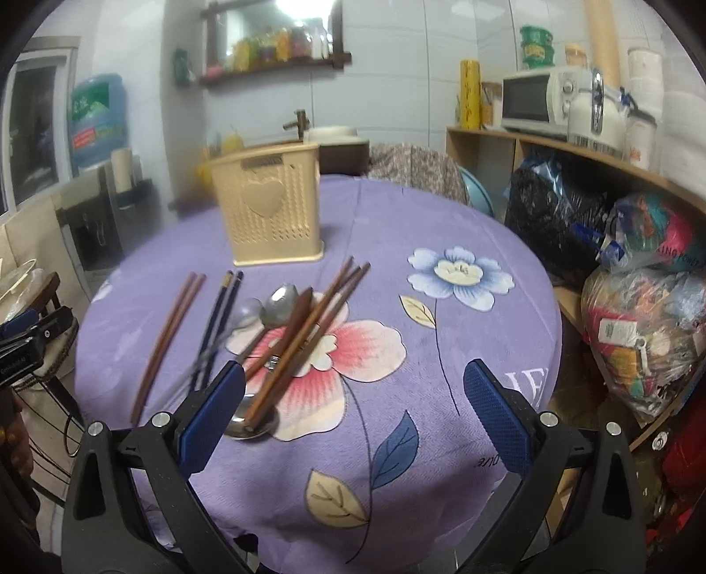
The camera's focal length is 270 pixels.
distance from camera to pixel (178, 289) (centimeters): 32.1
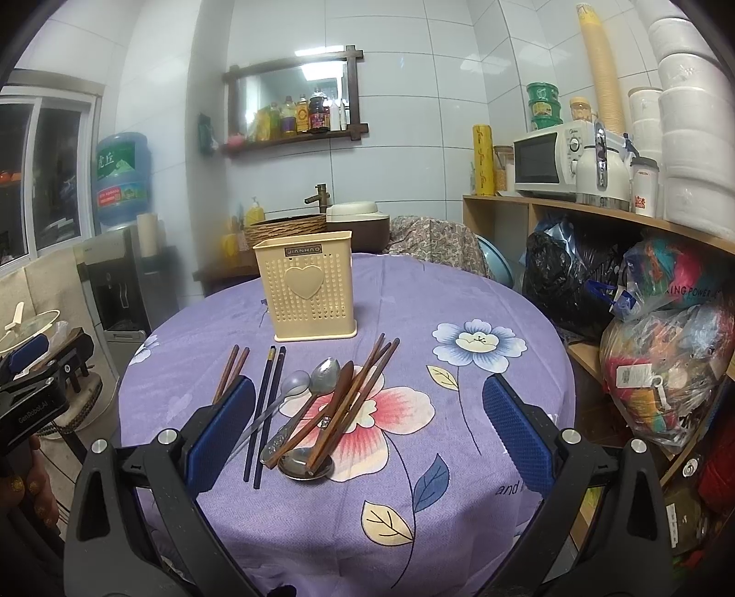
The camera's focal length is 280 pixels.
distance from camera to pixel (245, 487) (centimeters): 18.5
